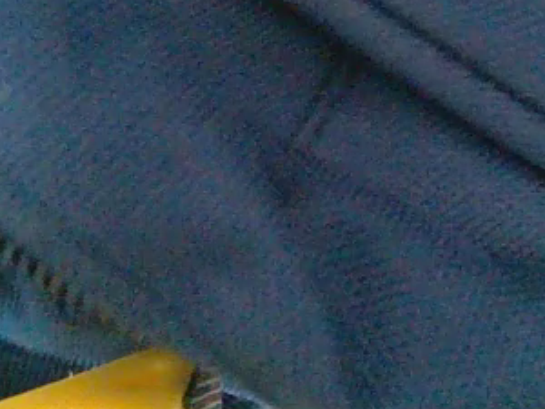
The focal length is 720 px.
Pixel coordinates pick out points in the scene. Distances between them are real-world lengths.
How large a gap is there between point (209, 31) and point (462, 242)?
2.8 centimetres

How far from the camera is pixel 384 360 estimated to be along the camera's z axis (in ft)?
0.207

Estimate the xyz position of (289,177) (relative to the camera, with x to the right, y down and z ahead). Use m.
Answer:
(0.002, -0.002, 0.062)

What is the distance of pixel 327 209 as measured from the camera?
2.45 inches

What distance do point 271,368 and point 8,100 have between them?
32mm

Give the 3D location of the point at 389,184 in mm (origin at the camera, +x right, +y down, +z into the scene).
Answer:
(10, -2, 61)

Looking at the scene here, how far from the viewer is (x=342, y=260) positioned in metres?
0.063

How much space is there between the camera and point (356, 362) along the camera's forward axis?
0.063 m

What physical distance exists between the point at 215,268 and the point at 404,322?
17 millimetres

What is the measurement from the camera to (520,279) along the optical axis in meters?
0.062

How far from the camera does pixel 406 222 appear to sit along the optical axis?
6.2 centimetres

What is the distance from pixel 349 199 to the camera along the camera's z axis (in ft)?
0.203

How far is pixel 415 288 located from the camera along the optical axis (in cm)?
6.3

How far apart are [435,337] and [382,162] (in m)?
0.016

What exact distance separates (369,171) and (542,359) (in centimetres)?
2.1

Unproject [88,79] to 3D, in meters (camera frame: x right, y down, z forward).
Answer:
(-0.016, -0.011, 0.061)

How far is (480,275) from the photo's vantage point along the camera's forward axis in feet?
0.206
